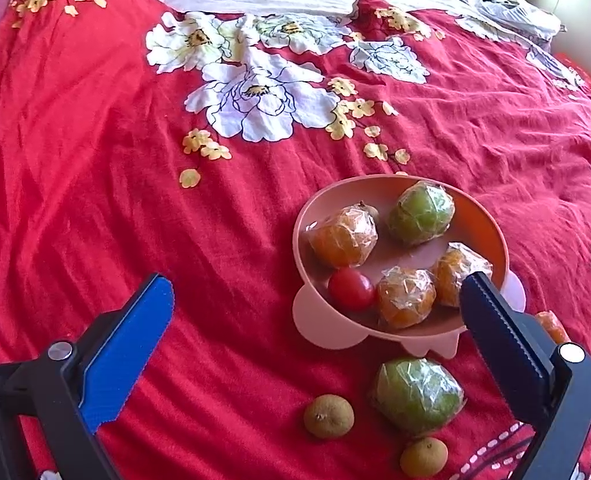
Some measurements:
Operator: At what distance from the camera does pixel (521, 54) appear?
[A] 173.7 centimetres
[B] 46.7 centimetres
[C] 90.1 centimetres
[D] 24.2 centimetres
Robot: [B] 46.7 centimetres
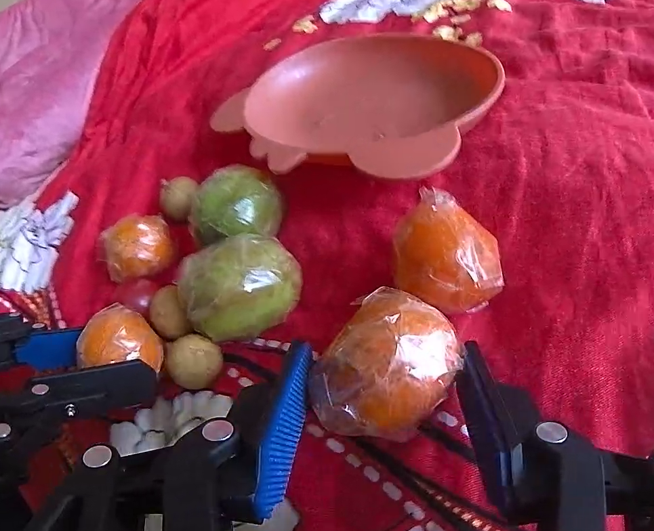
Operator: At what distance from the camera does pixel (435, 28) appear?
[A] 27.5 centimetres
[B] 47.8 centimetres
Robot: [A] 27.5 centimetres
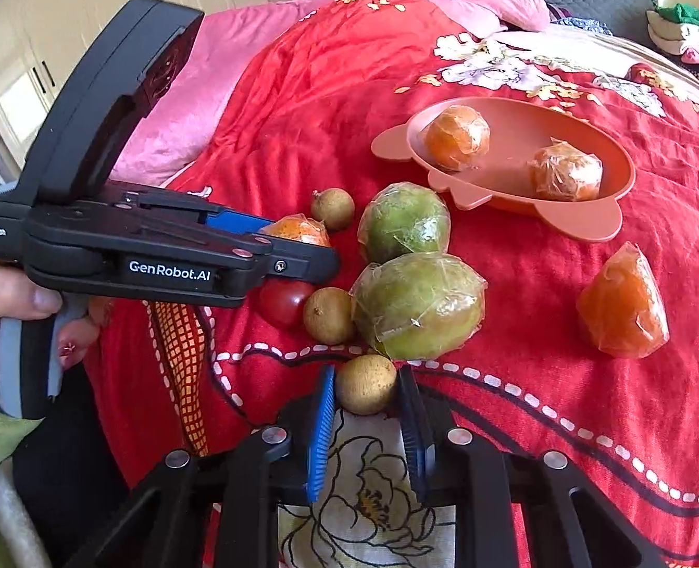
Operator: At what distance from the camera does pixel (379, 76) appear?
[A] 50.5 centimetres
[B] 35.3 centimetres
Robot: [B] 35.3 centimetres
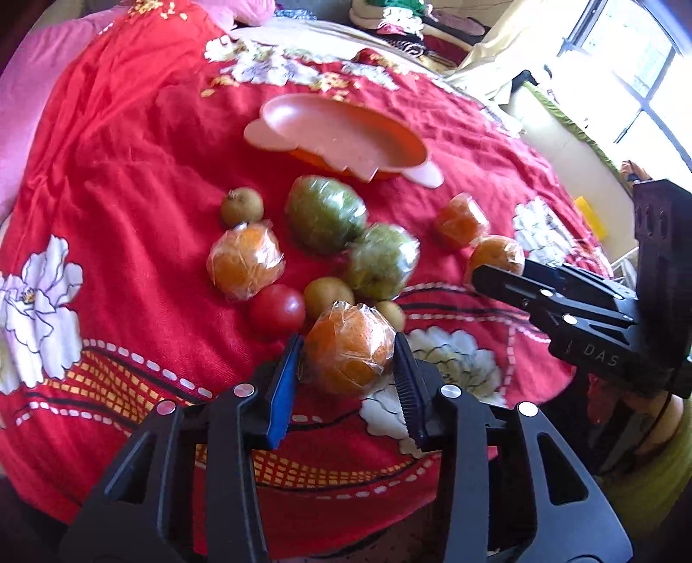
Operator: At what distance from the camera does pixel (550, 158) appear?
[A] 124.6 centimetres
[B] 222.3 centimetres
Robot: [A] 124.6 centimetres
